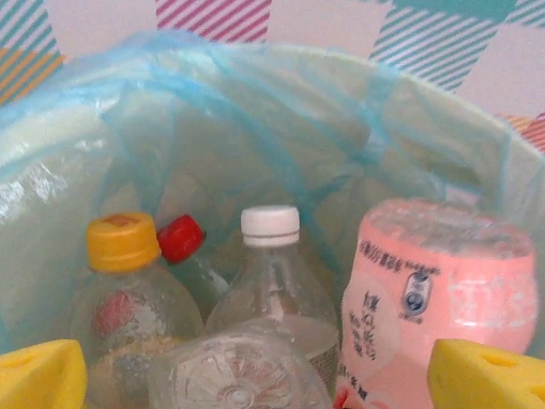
**If someone said the red cap seen at 181,238 is nearer the camera than the pink bottle seen at 441,270, would they be right or wrong?
(A) wrong (B) right**
(A)

**If a box is put right beside the pink bottle seen at 441,270 on its left-hand side in the picture, is it horizontally closer to the white-capped bottle seen at 260,281 than the pink bottle seen at 441,270 is?
(A) yes (B) no**
(A)

**Where, right or left, would the yellow-capped bottle seen at 136,313 be in a top-bottom flipped copy of the picture?
(A) left (B) right**
(A)

**In the camera view, is neither 'the gripper is right of the red cap seen at 181,238' nor 'the red cap seen at 181,238 is left of the gripper' false?
(A) yes (B) no**
(A)

**If a printed copy of the photo were rotated by 180 degrees twice, where would the pink bottle seen at 441,270 be, left or right?
(A) left (B) right**
(B)

**Is it false that the red cap seen at 181,238 sits left of the photo's centre?
(A) yes (B) no**
(B)

